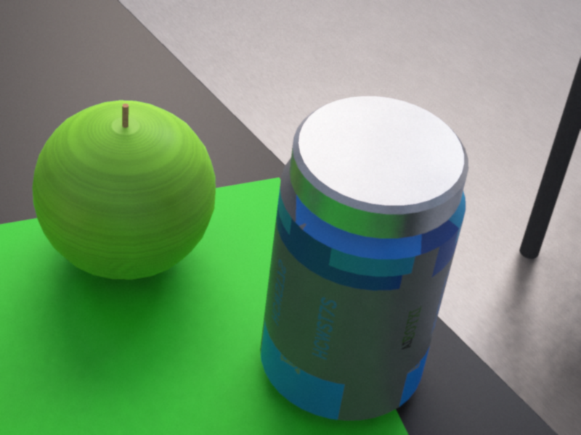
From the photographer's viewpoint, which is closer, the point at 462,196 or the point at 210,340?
the point at 462,196

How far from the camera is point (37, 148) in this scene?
1.869ft

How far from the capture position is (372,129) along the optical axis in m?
0.423

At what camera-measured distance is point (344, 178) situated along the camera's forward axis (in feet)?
1.324

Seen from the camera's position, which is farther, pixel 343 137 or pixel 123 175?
pixel 123 175

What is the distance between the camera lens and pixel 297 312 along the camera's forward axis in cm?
43.9

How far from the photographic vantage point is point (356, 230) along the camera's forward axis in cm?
40.3

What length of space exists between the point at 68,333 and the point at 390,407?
0.426ft

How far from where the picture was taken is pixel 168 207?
18.74 inches

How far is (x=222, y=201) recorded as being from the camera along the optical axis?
0.555 meters

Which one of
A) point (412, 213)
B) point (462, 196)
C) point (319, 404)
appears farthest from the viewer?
point (319, 404)

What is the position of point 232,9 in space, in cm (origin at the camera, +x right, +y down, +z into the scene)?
(-9.8, -35.0, 210.0)

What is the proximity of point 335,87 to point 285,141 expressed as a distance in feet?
0.533

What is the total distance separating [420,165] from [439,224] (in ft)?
0.067

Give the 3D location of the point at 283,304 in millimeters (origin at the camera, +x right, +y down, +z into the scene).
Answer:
(-2, 31, 444)

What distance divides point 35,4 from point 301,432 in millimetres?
298

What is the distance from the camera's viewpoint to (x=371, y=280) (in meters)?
0.414
